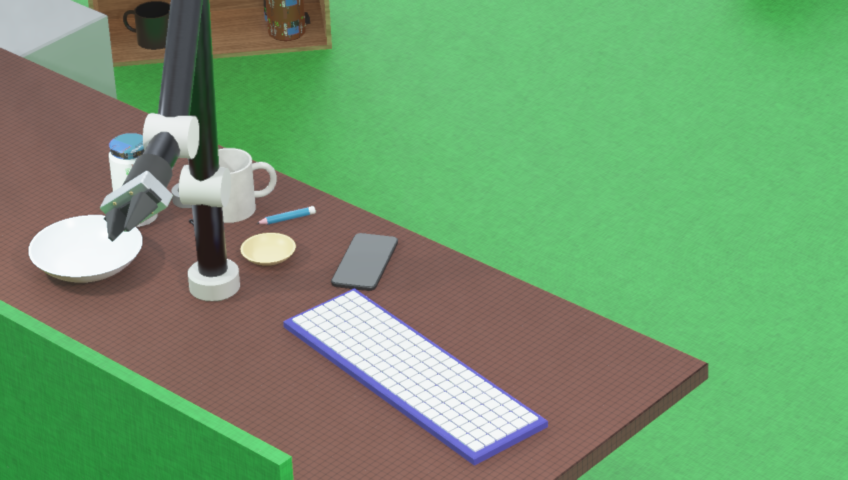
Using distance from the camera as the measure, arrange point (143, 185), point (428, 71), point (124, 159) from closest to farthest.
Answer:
point (143, 185), point (124, 159), point (428, 71)

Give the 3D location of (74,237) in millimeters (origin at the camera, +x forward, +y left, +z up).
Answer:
(3773, 536, 4)

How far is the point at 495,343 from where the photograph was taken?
3.523m

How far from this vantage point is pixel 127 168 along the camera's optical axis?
147.87 inches

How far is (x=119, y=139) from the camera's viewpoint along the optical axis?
3.777m

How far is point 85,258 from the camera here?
3.743 meters

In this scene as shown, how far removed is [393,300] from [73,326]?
47.0 centimetres

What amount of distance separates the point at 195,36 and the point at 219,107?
7.123 feet

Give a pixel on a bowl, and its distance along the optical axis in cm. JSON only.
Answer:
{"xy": [83, 250], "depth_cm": 376.2}

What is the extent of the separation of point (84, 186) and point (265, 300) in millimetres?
461

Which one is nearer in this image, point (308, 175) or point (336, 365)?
point (336, 365)

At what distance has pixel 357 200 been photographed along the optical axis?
5.172 m

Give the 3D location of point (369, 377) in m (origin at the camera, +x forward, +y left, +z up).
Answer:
(3.439, 0.076, -0.192)

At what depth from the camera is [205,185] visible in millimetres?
3542

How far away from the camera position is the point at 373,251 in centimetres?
372.5

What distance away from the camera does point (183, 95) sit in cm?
332.8

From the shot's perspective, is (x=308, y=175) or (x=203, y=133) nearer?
(x=203, y=133)

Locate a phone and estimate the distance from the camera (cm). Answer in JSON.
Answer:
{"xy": [364, 262], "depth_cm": 370.0}

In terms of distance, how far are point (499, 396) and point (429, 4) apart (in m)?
2.659
